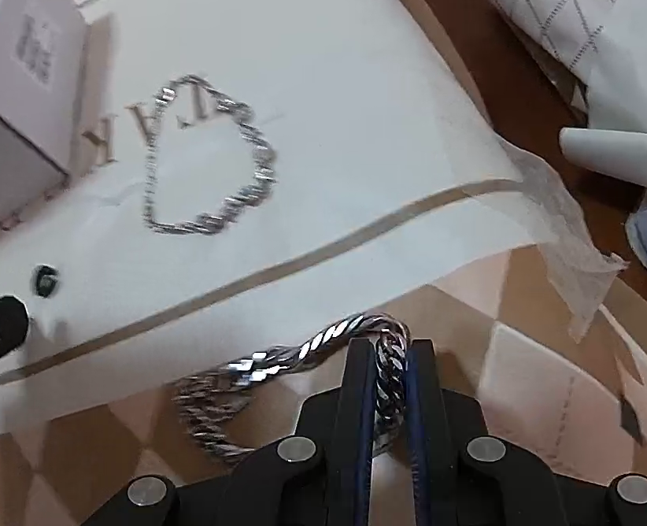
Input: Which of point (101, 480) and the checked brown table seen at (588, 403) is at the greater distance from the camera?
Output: point (101, 480)
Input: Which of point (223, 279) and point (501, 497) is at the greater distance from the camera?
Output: point (223, 279)
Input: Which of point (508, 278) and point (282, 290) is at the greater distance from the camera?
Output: point (282, 290)
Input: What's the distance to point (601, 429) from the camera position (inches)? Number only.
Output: 4.4
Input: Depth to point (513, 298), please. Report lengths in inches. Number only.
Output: 5.2
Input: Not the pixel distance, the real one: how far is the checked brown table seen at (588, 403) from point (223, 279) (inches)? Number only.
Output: 4.7
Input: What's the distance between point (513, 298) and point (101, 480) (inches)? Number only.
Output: 6.1
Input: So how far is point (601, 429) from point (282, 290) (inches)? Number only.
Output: 4.1
